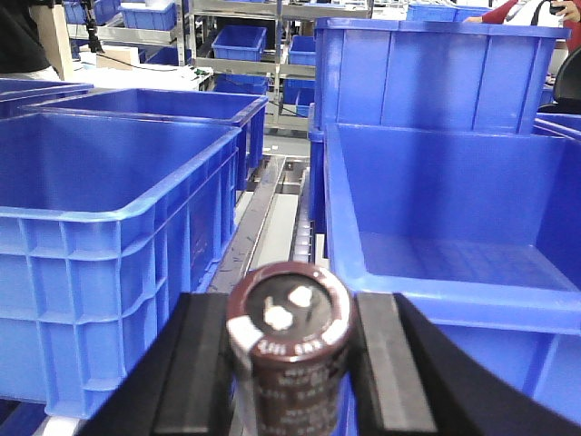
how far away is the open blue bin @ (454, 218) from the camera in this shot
0.649 m
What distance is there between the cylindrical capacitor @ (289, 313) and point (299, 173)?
1.034 m
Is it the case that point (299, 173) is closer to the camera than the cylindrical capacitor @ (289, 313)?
nope
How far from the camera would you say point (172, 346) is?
0.090 m
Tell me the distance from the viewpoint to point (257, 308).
0.099 m
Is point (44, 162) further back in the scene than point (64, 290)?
yep
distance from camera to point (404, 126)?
0.647 m
